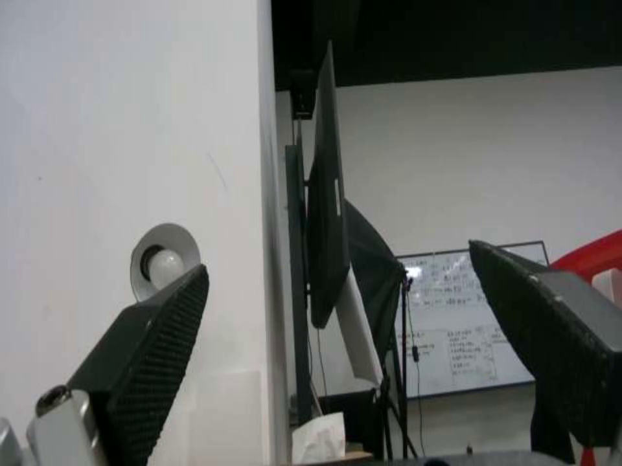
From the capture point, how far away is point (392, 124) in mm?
3286

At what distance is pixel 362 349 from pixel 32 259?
3.674 ft

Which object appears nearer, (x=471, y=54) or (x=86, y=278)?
(x=86, y=278)

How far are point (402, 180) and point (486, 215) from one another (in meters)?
0.83

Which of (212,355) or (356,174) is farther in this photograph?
(356,174)

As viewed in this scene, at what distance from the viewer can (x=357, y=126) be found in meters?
3.27

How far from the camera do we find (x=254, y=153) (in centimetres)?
92.2

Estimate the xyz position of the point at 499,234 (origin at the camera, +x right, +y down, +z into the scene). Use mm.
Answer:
(1778, -29, 2962)

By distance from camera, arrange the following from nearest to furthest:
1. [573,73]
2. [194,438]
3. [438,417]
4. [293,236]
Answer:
[194,438], [293,236], [438,417], [573,73]

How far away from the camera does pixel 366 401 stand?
2.50 m

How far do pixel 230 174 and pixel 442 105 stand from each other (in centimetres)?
310.3

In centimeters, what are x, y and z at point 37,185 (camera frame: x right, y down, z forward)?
(-76.7, -11.2, 86.6)

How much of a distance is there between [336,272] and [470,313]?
2.25m

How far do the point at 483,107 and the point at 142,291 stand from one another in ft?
12.20

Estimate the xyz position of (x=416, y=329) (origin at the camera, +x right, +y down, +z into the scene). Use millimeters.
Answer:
(858, 559, 2585)

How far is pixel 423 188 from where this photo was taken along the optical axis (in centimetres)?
308.3

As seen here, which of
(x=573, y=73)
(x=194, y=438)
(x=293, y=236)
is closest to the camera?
(x=194, y=438)

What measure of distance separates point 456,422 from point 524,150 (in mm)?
2171

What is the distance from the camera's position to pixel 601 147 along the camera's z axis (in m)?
3.26

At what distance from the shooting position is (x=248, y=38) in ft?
3.35

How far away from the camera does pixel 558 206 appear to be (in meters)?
3.06

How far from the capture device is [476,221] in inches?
118.01

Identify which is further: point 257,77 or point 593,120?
point 593,120
